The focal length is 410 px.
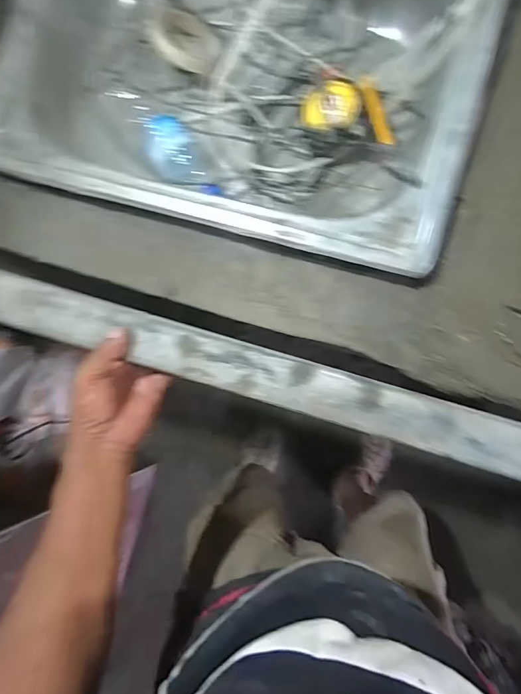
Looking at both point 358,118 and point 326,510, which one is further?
point 326,510

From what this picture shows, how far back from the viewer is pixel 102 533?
406 millimetres

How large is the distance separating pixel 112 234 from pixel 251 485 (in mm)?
573

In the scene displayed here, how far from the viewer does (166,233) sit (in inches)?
18.84

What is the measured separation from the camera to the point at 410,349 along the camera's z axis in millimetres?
426

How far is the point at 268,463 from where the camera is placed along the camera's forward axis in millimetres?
1364

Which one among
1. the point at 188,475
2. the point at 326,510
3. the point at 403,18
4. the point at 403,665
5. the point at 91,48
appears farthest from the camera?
the point at 188,475

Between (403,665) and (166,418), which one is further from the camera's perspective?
(166,418)

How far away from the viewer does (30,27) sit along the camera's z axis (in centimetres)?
48.0

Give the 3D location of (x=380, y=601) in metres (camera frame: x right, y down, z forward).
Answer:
(0.110, 0.226, 0.379)

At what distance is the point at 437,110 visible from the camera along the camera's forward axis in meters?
0.388

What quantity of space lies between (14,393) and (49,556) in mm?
1067

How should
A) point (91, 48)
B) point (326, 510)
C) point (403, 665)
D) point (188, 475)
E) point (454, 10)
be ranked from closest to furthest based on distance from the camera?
point (403, 665)
point (454, 10)
point (91, 48)
point (326, 510)
point (188, 475)

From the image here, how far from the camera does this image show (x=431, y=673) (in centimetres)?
29.8

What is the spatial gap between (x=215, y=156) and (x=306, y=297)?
0.877 ft

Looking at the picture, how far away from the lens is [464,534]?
1.240 m

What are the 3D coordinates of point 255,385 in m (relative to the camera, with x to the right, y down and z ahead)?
(-0.002, 0.037, 0.421)

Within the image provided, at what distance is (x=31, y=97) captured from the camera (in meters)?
0.493

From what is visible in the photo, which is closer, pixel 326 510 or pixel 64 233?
pixel 64 233

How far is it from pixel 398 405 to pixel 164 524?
4.172 ft

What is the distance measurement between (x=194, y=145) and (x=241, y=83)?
110 millimetres

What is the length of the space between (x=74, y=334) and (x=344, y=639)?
1.221ft

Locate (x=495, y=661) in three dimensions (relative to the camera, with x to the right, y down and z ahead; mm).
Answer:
(724, 953, 1271)
